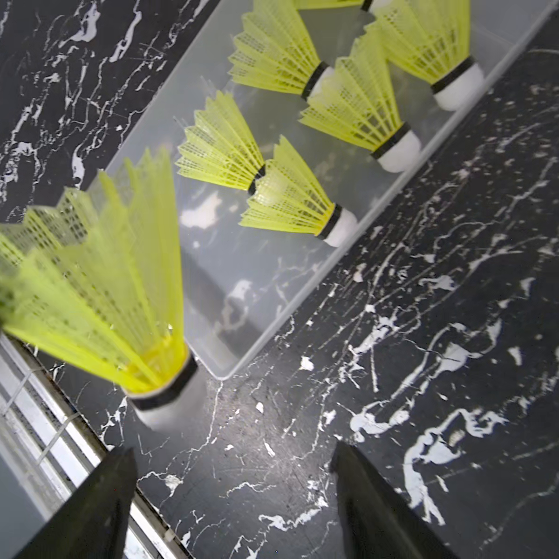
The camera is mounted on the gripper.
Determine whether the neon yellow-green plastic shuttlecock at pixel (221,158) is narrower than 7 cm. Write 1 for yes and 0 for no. 1
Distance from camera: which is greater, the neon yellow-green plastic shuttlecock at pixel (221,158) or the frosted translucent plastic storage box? frosted translucent plastic storage box
